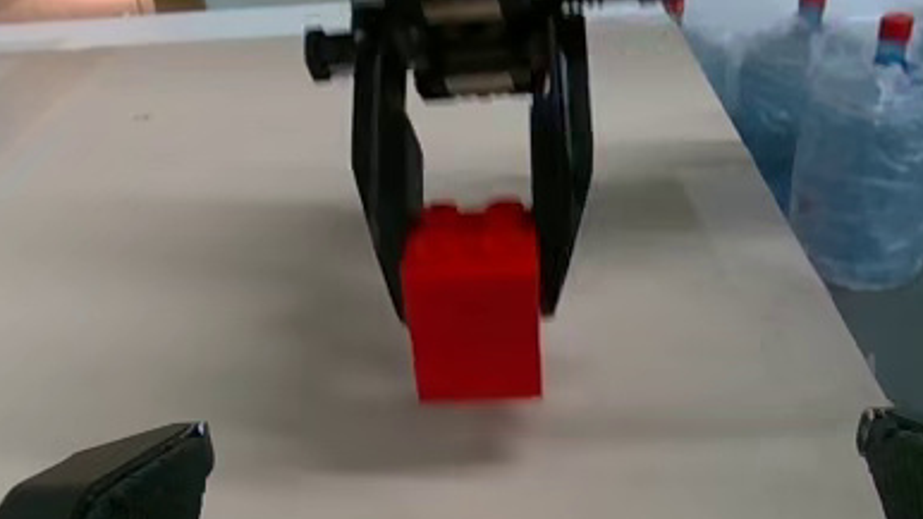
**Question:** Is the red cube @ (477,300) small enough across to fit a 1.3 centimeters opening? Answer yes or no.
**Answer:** No

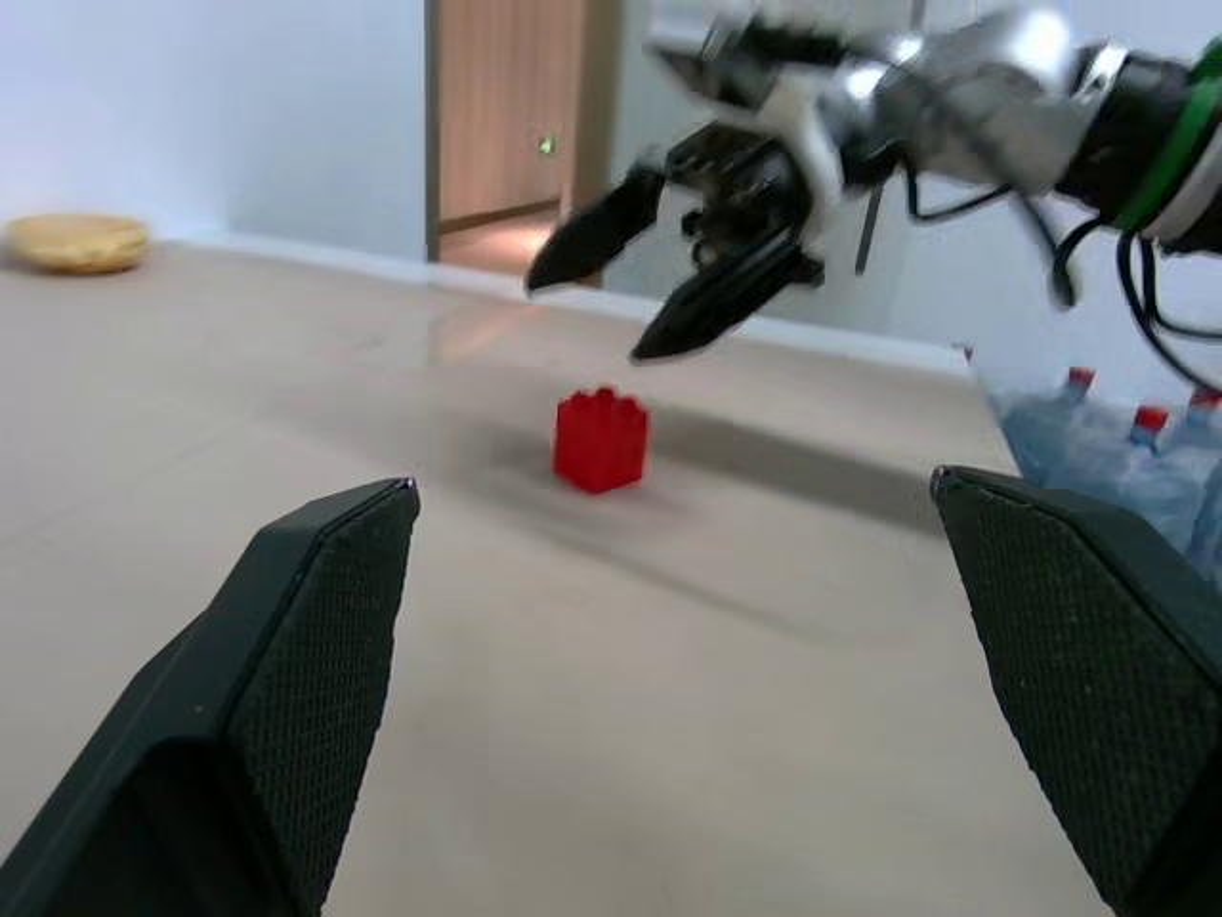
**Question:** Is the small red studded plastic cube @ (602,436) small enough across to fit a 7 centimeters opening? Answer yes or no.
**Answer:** Yes

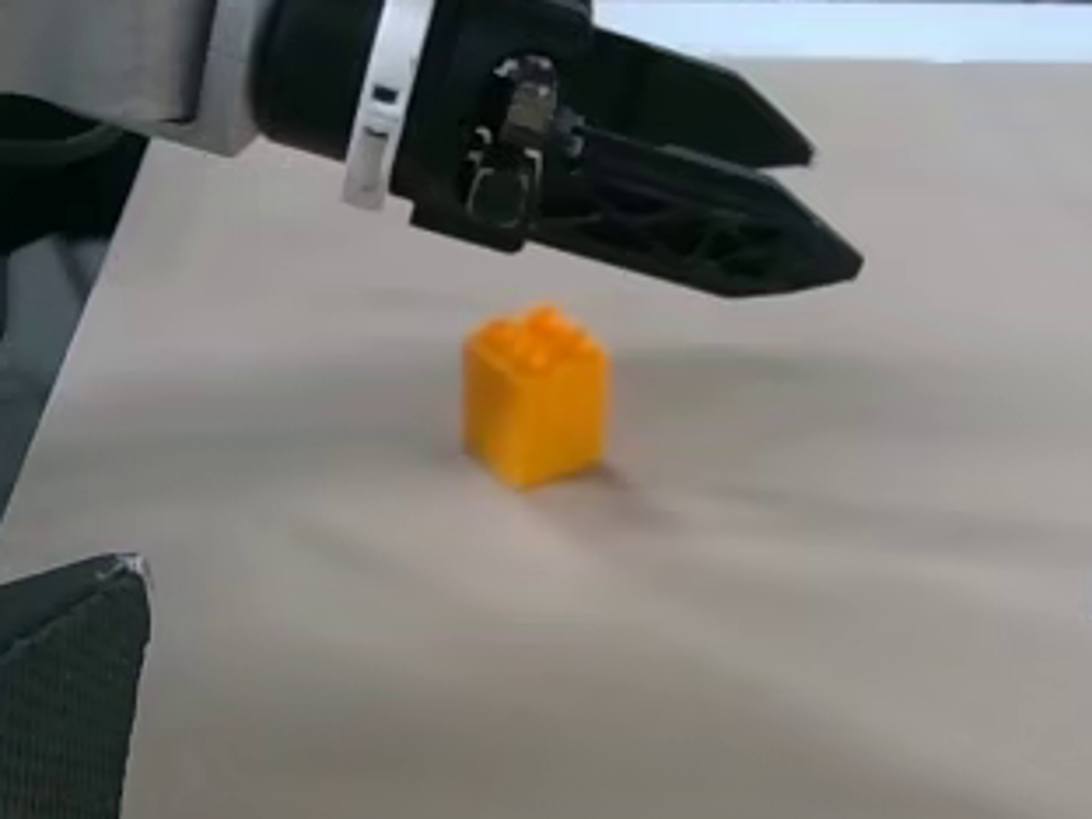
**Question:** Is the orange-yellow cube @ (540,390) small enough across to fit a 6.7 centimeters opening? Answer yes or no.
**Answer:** Yes

